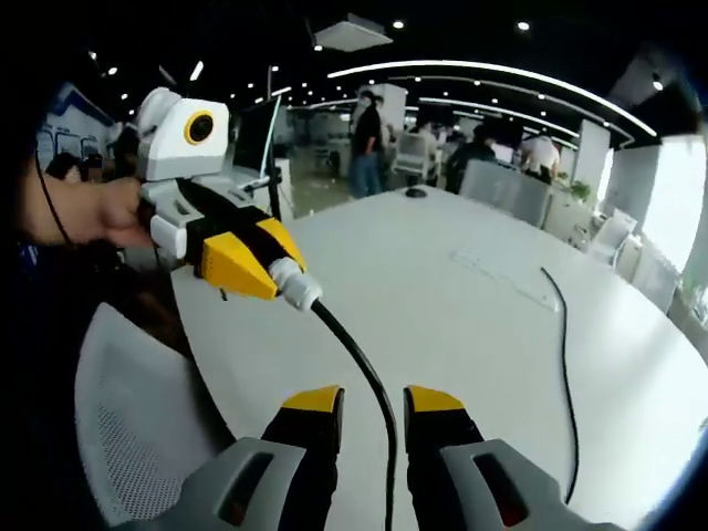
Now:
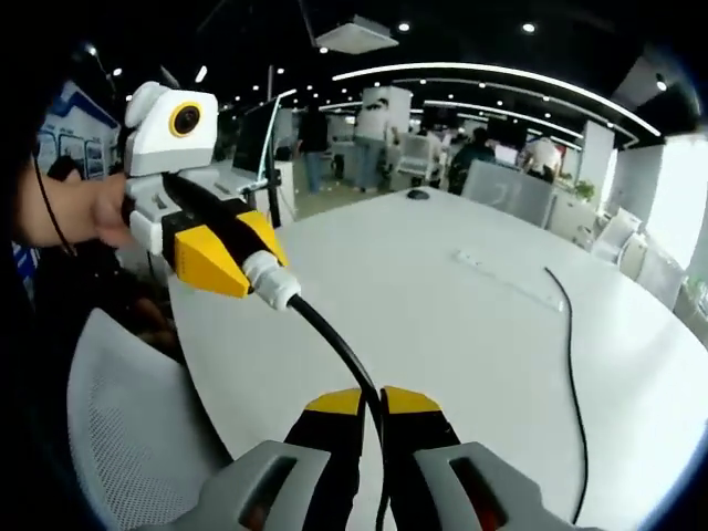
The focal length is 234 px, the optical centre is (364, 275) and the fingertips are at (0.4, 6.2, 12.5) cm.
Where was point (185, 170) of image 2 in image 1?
[198, 176]
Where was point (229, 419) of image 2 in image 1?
[238, 411]
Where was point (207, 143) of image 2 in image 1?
[220, 150]
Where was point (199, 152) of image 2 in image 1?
[212, 159]
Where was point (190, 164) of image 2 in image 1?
[204, 170]
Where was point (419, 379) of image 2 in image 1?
[425, 375]
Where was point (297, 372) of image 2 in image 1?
[305, 366]
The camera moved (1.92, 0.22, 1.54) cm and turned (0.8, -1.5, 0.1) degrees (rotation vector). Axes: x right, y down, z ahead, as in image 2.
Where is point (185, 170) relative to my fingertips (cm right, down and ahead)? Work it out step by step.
Match in image 1: (198, 176)
Lens distortion: too large to triangulate
Depth by eye: about 13.3 cm
Right of the camera: about -14.5 cm
Down from the camera: about -8.4 cm
From the fingertips = (right, down, depth) - fingertips = (-14.5, -8.4, 13.3) - (0.4, 6.2, 12.5) = (-14.9, -14.6, 0.8) cm
Would closing now pinch that exact spot? no
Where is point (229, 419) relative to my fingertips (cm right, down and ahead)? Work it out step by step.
Match in image 1: (238, 411)
Lens distortion: too large to triangulate
Depth by eye: about 21.5 cm
Right of the camera: about -16.9 cm
Down from the camera: about 18.1 cm
From the fingertips = (right, down, depth) - fingertips = (-16.9, 18.1, 21.5) - (0.4, 6.2, 12.5) = (-17.3, 11.9, 9.0) cm
Would closing now pinch that exact spot? no
